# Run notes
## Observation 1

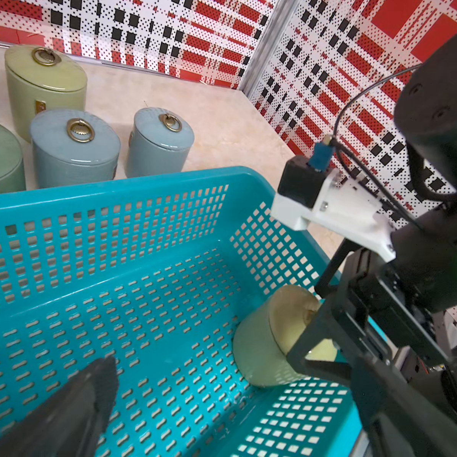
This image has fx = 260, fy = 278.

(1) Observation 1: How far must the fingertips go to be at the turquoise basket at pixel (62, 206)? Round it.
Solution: 7 in
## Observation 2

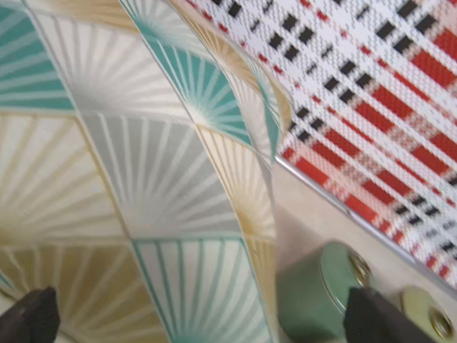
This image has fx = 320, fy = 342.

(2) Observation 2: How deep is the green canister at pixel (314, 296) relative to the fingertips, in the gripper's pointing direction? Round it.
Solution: 6 in
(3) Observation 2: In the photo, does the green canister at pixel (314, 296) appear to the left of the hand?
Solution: No
